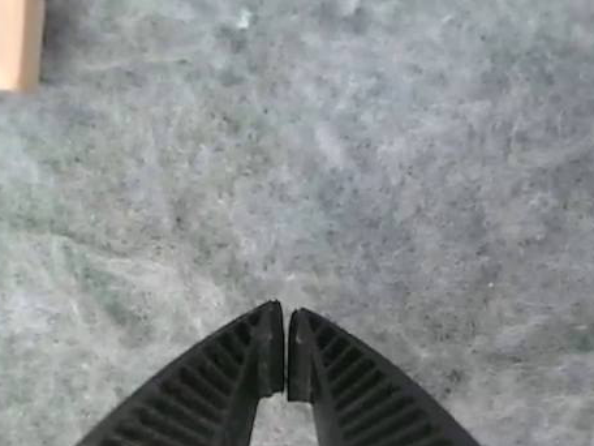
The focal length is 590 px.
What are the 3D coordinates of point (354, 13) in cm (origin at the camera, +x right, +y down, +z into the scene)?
(1.2, -4.4, 12.5)

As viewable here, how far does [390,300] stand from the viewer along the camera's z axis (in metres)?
0.142

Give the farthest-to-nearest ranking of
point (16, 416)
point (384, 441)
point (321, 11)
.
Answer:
point (16, 416) → point (321, 11) → point (384, 441)

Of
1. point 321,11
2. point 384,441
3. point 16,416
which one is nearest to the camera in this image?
point 384,441

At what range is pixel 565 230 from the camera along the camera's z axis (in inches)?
5.45

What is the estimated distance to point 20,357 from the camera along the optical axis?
0.142m

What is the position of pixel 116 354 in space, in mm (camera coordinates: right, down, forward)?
(-43, 31, 142)

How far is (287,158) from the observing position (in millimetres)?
133

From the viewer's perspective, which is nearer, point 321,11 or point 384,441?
point 384,441

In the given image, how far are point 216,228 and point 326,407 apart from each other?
5.4 centimetres

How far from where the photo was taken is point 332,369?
0.353 feet

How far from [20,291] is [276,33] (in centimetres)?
8.2

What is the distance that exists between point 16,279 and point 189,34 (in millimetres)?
68

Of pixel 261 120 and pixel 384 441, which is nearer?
pixel 384 441

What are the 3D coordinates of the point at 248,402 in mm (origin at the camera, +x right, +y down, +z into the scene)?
(-9, 33, 107)

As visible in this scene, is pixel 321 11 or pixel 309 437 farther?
pixel 309 437

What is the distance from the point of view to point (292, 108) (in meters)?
0.130

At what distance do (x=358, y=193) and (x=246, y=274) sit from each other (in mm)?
32

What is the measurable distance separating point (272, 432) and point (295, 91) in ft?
0.274

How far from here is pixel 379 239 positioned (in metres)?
0.138

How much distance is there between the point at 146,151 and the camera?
0.132 m

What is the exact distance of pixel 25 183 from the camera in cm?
13.3

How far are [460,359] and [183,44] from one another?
3.89 inches
